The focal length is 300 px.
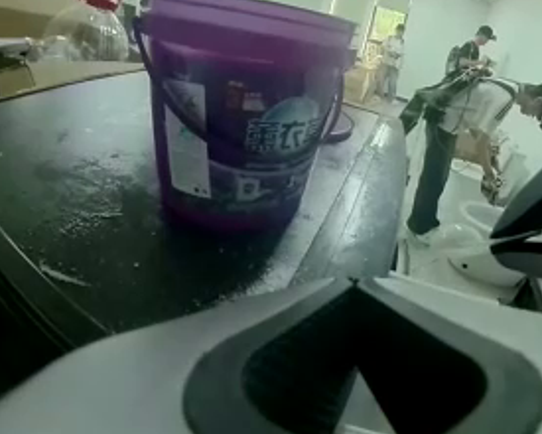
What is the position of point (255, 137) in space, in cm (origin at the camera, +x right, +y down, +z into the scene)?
(-1.1, -4.9, 18.4)

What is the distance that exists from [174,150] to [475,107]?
1793 mm

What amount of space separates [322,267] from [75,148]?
26.9cm

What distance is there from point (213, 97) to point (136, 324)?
0.133 meters

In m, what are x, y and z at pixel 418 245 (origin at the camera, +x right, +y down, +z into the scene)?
(1.030, 0.244, 1.986)

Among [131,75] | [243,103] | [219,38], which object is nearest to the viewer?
[219,38]

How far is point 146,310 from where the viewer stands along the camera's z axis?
17.4 centimetres

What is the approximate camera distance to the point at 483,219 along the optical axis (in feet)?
5.568

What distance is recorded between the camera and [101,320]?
0.536 ft

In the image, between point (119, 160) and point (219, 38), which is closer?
point (219, 38)

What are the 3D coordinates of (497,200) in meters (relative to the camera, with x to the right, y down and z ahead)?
(1.787, -0.041, 1.962)

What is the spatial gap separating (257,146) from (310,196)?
0.114 m

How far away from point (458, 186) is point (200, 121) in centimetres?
246.8

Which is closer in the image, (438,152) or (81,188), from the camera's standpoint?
(81,188)

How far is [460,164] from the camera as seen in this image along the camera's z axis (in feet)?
7.234

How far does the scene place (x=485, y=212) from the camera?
170.9cm

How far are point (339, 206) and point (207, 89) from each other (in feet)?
0.554

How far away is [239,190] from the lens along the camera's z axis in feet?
0.694

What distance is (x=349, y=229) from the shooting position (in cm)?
25.5

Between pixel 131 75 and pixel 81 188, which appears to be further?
pixel 131 75

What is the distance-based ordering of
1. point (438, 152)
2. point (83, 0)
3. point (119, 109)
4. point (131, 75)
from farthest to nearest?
point (438, 152) → point (83, 0) → point (131, 75) → point (119, 109)

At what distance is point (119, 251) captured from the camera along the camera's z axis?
0.204 metres

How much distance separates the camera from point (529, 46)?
6.163 ft
